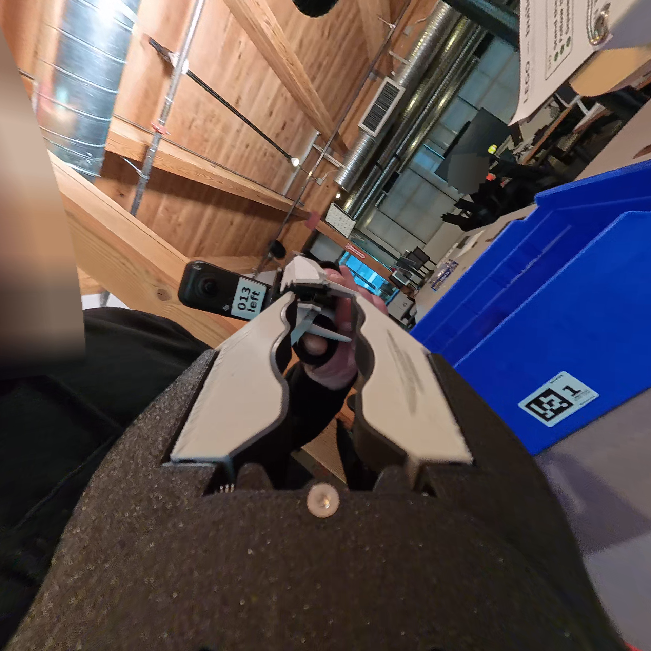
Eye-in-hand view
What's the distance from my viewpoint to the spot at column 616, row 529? 15 centimetres
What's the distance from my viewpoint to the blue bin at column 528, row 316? 18 centimetres
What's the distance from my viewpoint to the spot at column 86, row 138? 125 centimetres
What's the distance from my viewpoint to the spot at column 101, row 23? 106 centimetres
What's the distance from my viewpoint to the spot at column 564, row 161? 264 centimetres
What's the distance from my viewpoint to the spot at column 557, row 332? 18 centimetres
